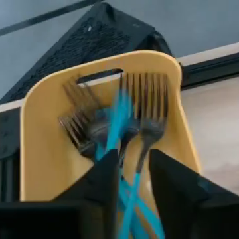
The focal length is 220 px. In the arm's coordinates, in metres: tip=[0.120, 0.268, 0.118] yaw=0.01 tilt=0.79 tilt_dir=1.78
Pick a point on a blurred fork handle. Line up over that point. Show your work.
Blurred fork handle: at (113, 142)
Going straight down, the gripper lands at: (148, 188)
Gap right in the picture ≈ -0.031 m
Gap up in the picture ≈ 0.042 m
Picture right, in the arm's axes = (cos(yaw), sin(yaw)) = (cos(0.01), sin(0.01)) = (1.000, 0.010)
Picture up, in the arm's axes = (-sin(yaw), cos(yaw)) = (-0.010, 1.000)
Move = gap right × picture right + gap up × picture up = -0.031 × (1.000, 0.010) + 0.042 × (-0.010, 1.000) = (-0.031, 0.042) m
Goal = tip + move = (0.120, 0.268) + (-0.031, 0.042) = (0.089, 0.310) m
Distance to move = √((-0.031)² + 0.042²) = 0.052 m
Already lined up (within 0.02 m)? 0.052 ≥ 0.02, so no
